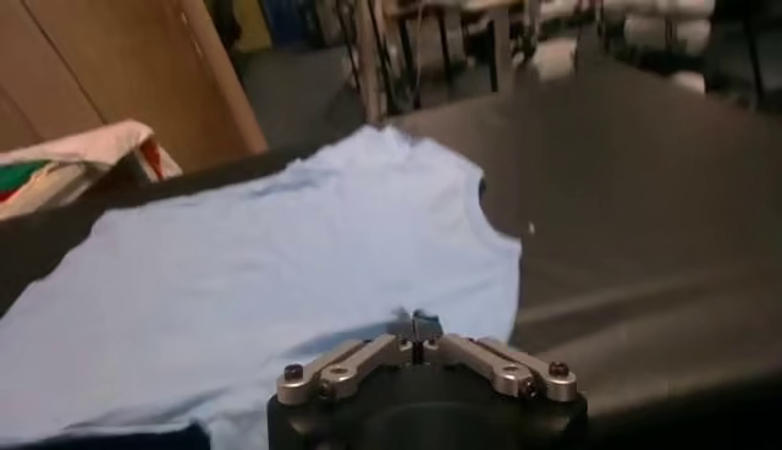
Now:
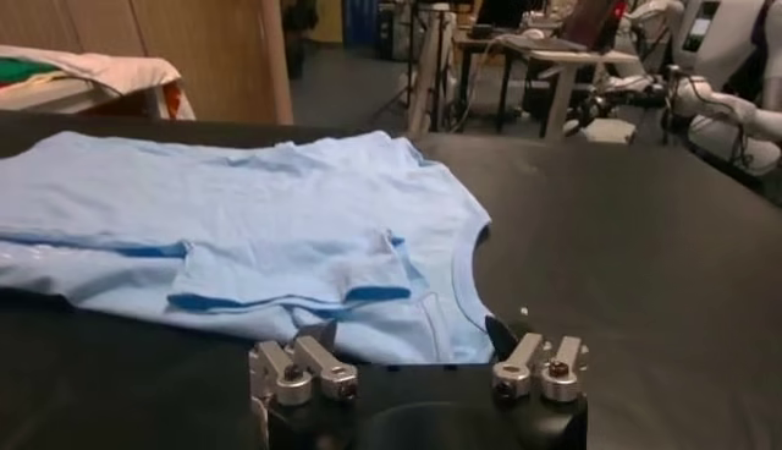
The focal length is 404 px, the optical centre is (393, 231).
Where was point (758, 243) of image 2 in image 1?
[688, 127]
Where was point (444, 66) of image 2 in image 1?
[383, 40]
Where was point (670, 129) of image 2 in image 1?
[607, 35]
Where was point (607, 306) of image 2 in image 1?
[589, 208]
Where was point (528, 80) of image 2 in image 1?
[464, 27]
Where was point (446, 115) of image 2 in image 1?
[399, 87]
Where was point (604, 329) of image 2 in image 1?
[591, 224]
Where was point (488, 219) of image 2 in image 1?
[481, 172]
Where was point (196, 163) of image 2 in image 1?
[229, 203]
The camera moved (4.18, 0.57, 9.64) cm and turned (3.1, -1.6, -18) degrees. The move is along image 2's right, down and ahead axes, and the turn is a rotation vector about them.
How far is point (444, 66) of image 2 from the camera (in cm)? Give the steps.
Match in image 1: (383, 40)
Lens distortion: small
Corrected for the turn = (383, 40) rotated by (-3.1, 1.6, 18) degrees = (449, 73)
Shift in y = 73 − 66 = 7 px, too small to triangulate
Estimated depth ≈ 220.2 cm
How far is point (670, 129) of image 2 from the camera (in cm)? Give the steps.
Match in image 1: (607, 35)
Lens distortion: small
Corrected for the turn = (607, 35) rotated by (-3.1, 1.6, 18) degrees = (664, 134)
Shift in x = 664 − 670 = -6 px, too small to triangulate
Estimated depth ≈ 163.7 cm
